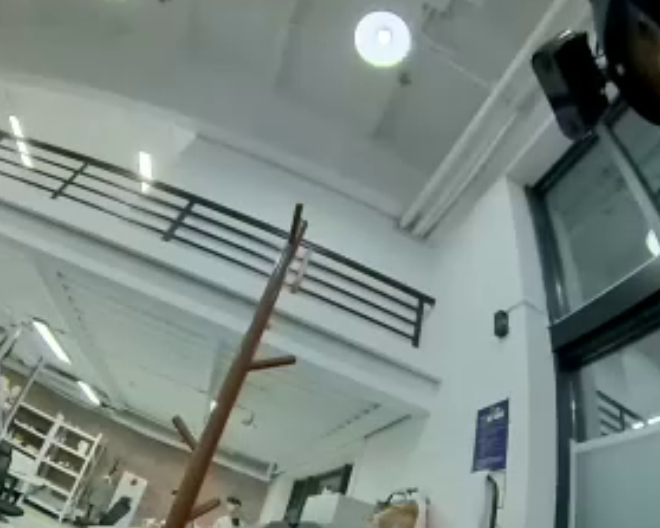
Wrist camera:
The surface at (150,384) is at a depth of four hundred sixty-five centimetres.
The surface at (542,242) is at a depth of three hundred five centimetres.
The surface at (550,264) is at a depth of two hundred eighty-eight centimetres.
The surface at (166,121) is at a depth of four hundred forty-seven centimetres.
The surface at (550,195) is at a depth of three hundred fifty-seven centimetres.
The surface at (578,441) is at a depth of one hundred eighty centimetres.
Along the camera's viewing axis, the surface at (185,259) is two hundred eighty-three centimetres out.
